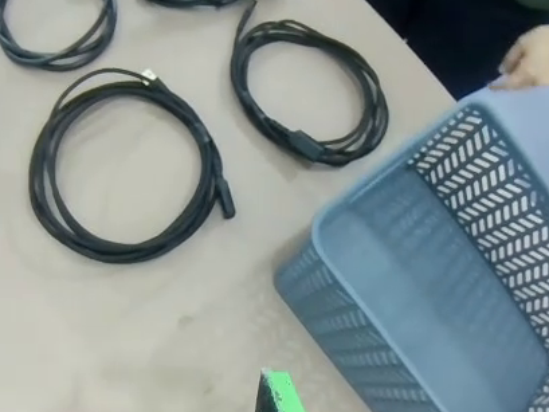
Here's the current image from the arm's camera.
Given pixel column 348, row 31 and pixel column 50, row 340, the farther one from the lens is pixel column 348, row 31.
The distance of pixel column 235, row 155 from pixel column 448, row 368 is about 286 mm.
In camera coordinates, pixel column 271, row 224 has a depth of 432 mm.
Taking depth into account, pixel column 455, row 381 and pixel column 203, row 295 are 254 mm apart.
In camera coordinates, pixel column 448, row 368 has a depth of 430 mm.
